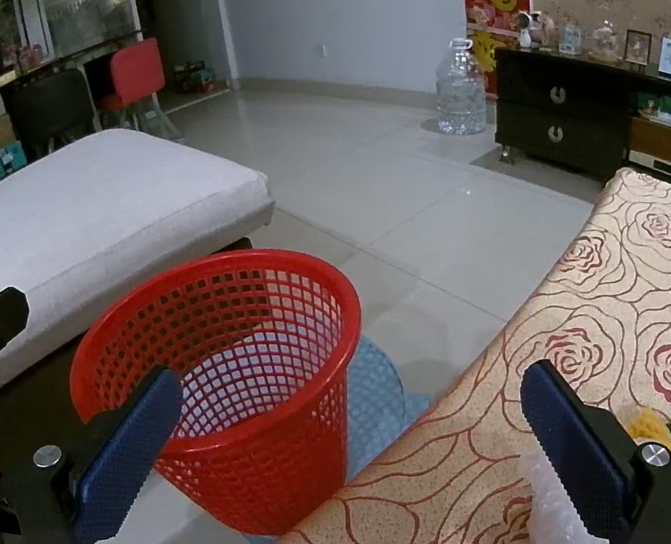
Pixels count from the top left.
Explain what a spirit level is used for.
A spirit level is used to check whether a surface is perfectly horizontal or vertical.
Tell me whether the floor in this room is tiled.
Yes, it is tiled.
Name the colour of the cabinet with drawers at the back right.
Black
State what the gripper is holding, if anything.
The gripper isn't holding anything; its jaws are wide open.
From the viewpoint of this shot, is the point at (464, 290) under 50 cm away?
Nope
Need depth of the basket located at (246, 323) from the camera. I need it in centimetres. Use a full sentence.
The z-distance from the camera to the basket located at (246, 323) is 38.4 cm.
